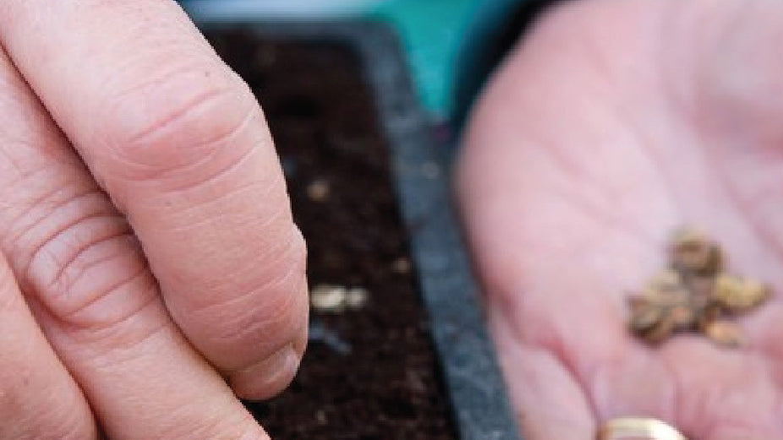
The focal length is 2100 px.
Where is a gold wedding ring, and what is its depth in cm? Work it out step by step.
Pixel: (642, 432)
Edges: (598, 428), (687, 437)
Apparent size = sqrt((687 - 598)^2 + (437 - 428)^2) = 89 px
Real size: about 1.7 cm
Distance = focal length * real size / apparent size = 2100 * 1.7 / 89 = 40.1 cm
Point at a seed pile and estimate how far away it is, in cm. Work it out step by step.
Pixel: (694, 296)
Edges: (628, 312), (765, 285)
Apparent size = sqrt((765 - 628)^2 + (312 - 285)^2) = 140 px
Real size: about 2.8 cm
Distance = focal length * real size / apparent size = 2100 * 2.8 / 140 = 42.0 cm
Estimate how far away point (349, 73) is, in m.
0.510
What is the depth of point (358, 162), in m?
0.464
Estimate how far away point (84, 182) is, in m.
0.310
